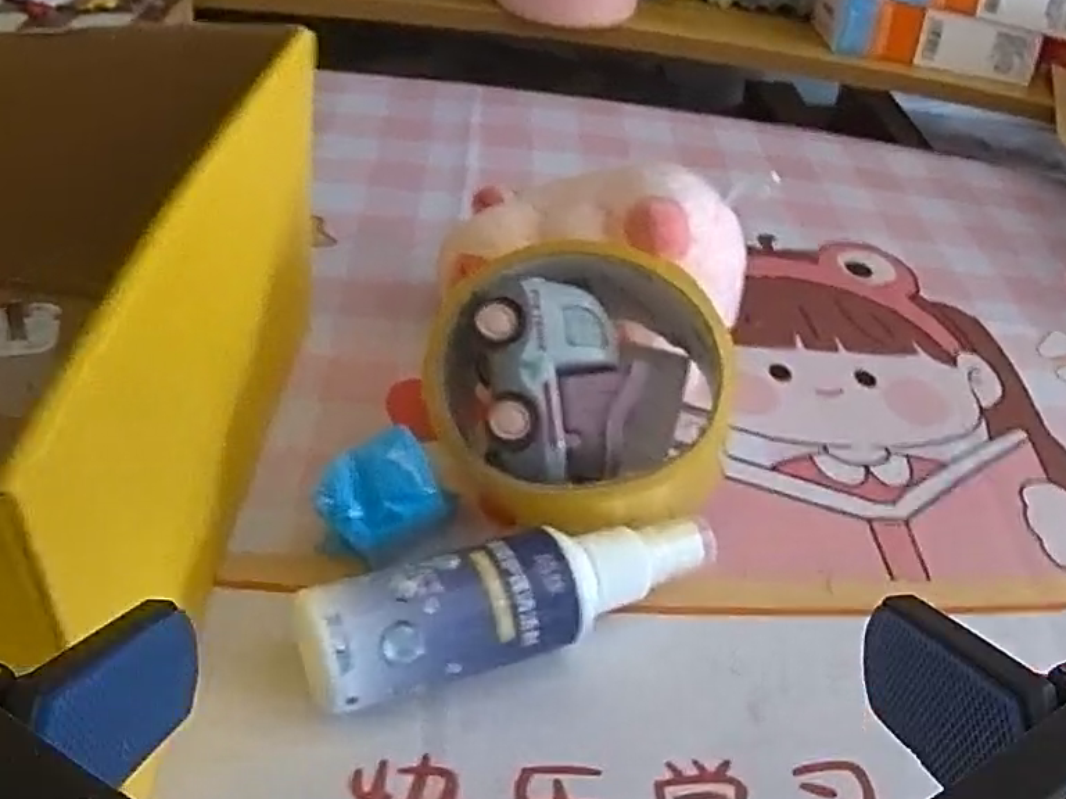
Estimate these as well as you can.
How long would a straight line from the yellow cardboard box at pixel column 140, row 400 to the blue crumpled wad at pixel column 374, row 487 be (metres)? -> 0.084 m
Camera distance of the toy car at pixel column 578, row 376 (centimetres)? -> 28.8 cm
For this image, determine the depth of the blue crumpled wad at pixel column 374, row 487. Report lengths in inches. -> 10.7 in
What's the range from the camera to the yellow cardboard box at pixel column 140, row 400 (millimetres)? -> 203 mm
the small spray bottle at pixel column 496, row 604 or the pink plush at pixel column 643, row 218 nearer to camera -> the small spray bottle
